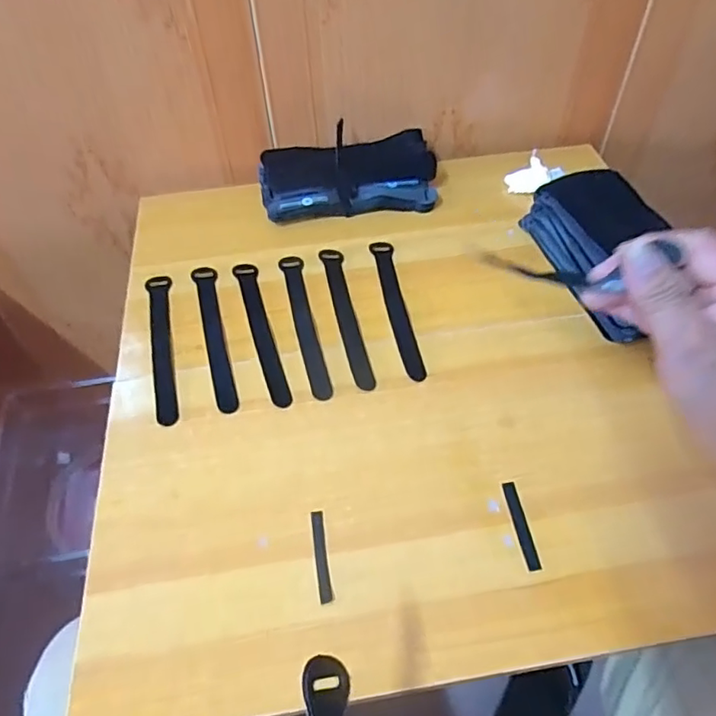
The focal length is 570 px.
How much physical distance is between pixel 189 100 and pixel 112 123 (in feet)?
0.32

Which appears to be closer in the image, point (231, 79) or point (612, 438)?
point (612, 438)

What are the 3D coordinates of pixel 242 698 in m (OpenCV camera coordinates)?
(-0.076, 0.226, 0.380)

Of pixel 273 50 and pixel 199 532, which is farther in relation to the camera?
pixel 273 50

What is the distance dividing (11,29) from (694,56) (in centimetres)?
79.7

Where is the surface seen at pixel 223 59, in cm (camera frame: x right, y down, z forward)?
(-15.2, -33.7, 64.9)

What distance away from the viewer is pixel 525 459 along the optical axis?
1.571 ft

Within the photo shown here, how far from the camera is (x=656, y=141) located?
791mm

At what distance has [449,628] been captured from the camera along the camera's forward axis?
1.309ft

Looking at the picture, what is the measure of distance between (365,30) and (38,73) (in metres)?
0.36

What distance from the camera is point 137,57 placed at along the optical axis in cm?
63.9

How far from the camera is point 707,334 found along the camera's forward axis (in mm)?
292

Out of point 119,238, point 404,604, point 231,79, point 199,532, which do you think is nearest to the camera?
point 404,604

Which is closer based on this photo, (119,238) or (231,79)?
(231,79)

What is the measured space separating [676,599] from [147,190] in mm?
727

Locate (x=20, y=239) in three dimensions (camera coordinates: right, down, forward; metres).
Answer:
(-0.471, -0.165, 0.800)

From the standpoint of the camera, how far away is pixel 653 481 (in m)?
0.45

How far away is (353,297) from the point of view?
602 millimetres

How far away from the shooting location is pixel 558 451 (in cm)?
47.9

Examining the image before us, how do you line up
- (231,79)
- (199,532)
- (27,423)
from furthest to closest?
(27,423)
(231,79)
(199,532)

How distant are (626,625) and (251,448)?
12.50 inches

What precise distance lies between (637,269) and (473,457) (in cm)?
22.3

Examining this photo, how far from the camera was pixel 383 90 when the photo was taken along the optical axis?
0.70m
